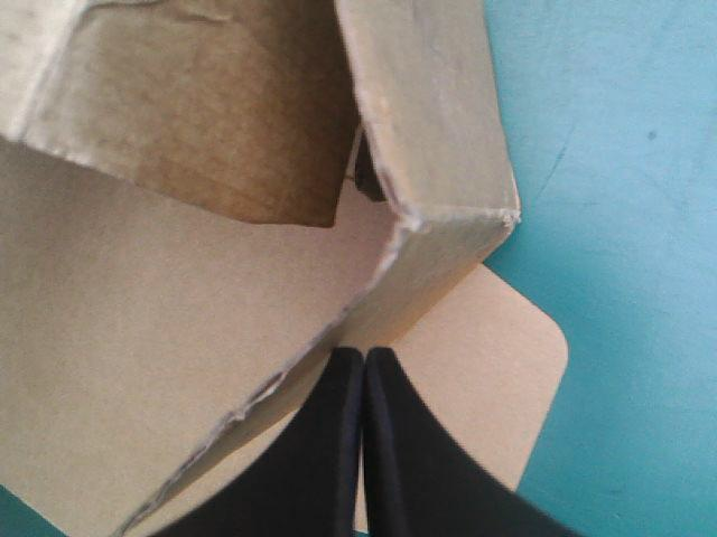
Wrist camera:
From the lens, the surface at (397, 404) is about 93mm away.
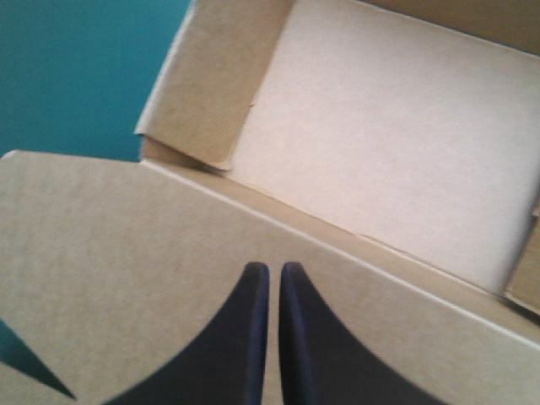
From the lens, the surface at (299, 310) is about 90mm away.
